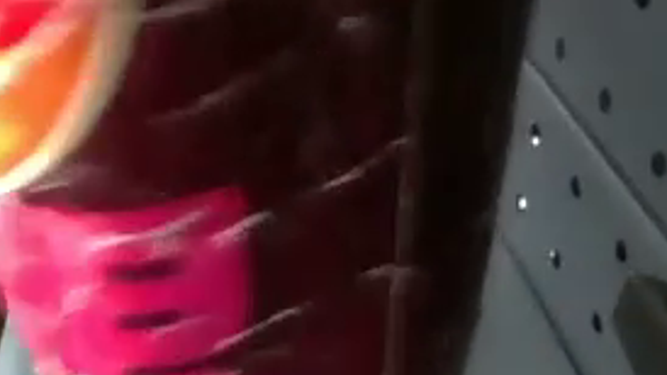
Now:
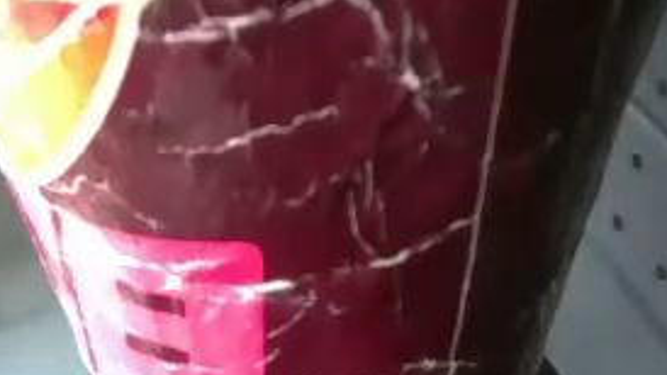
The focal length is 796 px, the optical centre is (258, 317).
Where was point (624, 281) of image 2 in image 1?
[521, 268]
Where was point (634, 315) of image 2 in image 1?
[527, 305]
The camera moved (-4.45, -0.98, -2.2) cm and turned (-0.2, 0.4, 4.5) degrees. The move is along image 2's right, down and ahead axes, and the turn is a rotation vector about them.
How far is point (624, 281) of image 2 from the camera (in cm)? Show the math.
Match in image 1: (521, 268)
Lens distortion: small
Without the rotation = (521, 268) rotated by (0.2, -0.4, -4.5) degrees = (510, 245)
Disparity in x = 510 − 624 = -114 px
Pixels from centre = 510 − 258 = 252 px
Depth = (focal length × move right − pixels from centre × move ahead) ÷ disparity = (796 × (-4.45) − 252 × (-2.2)) ÷ (-114) = (-3542.2 − (-554.4)) ÷ (-114) = -2987.8 ÷ (-114) = 26.2 cm
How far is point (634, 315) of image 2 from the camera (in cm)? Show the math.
Match in image 1: (527, 305)
Lens distortion: small
Without the rotation = (527, 305) rotated by (0.2, -0.4, -4.5) degrees = (519, 281)
Disparity in x = 519 − 634 = -115 px
Pixels from centre = 519 − 258 = 261 px
Depth = (focal length × move right − pixels from centre × move ahead) ÷ disparity = (796 × (-4.45) − 261 × (-2.2)) ÷ (-115) = (-3542.2 − (-574.2)) ÷ (-115) = -2968 ÷ (-115) = 25.8 cm
